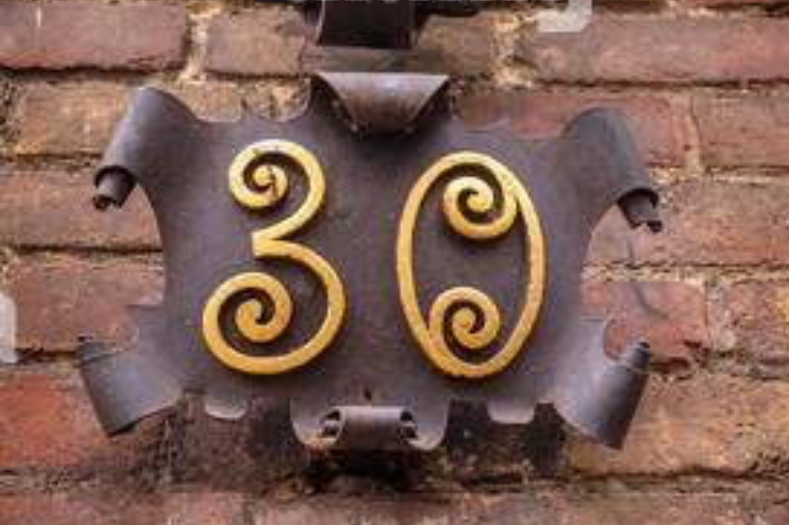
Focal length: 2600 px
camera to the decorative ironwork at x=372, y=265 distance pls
153.3 cm
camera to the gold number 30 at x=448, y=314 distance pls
151.3 cm
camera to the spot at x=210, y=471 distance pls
153.9 cm
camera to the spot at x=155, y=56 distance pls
172.7 cm
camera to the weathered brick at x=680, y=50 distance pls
175.4 cm
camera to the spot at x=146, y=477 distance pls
153.5 cm
